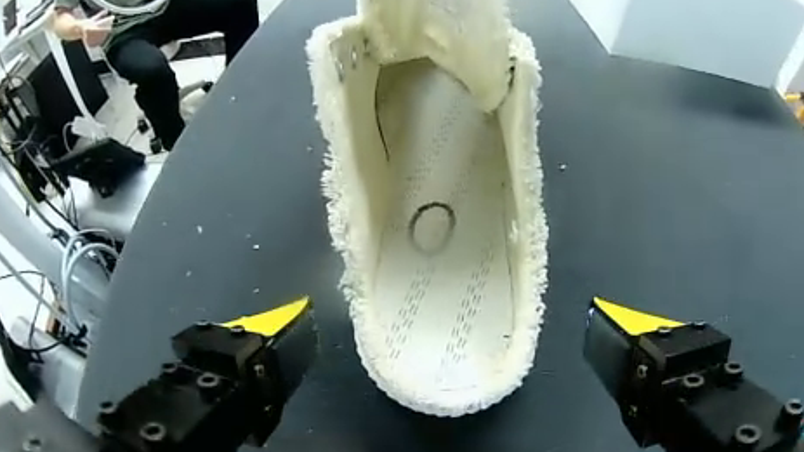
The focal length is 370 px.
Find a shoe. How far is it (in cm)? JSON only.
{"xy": [438, 185], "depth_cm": 19.9}
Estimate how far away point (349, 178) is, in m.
0.12
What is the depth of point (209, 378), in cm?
5.7
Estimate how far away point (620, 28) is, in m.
0.31
